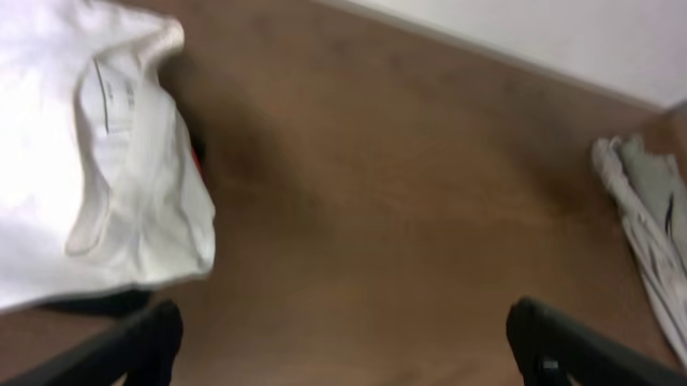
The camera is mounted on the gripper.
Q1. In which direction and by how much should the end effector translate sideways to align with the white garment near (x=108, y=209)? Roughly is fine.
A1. 15 cm left.

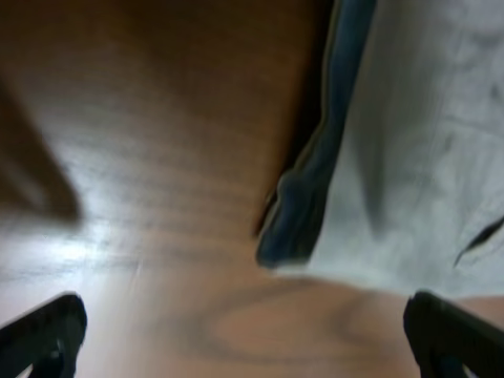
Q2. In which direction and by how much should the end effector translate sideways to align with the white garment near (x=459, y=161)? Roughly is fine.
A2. 11 cm right.

